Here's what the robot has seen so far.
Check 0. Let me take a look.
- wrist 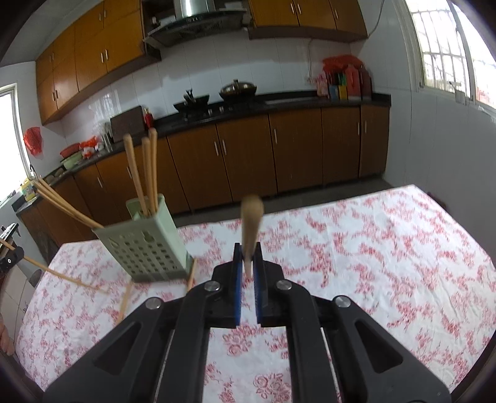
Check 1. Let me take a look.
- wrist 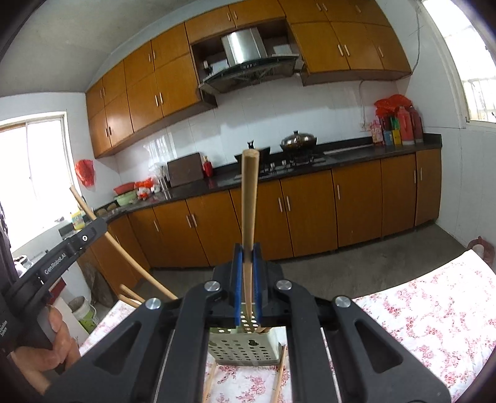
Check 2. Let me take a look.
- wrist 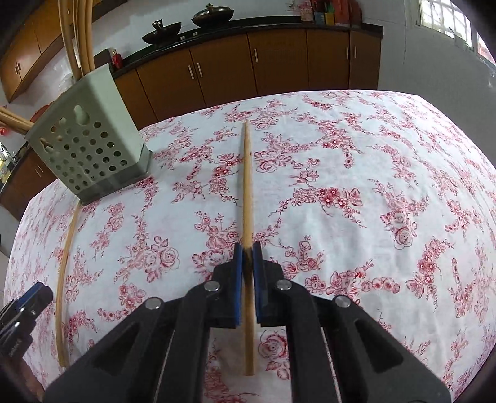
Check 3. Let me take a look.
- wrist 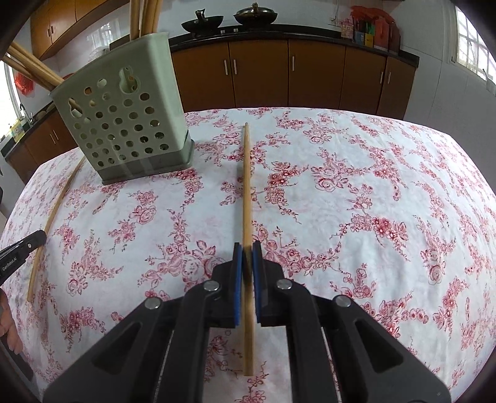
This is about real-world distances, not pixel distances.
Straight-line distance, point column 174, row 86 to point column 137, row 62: 0.05 m.
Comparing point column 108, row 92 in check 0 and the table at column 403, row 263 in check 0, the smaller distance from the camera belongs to the table at column 403, row 263 in check 0.
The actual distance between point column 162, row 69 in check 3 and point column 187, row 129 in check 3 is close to 0.09 m.
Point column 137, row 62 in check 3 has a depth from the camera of 0.10 m.
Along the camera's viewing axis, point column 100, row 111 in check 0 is 1.49 m out.
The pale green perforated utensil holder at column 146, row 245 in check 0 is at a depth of 0.26 m.
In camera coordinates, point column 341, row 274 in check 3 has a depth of 0.11 m.
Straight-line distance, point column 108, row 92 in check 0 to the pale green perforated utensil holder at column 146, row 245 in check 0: 2.20 m.
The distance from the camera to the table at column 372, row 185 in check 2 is 0.15 m.
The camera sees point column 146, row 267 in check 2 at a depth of 0.13 m.
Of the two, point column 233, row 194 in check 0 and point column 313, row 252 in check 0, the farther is point column 233, row 194 in check 0.
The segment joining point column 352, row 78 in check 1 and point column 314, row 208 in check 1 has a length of 1.34 m.
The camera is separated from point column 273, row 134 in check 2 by 0.22 m.
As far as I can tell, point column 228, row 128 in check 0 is 1.27 m from the camera.
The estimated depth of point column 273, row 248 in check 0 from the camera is 0.34 m.
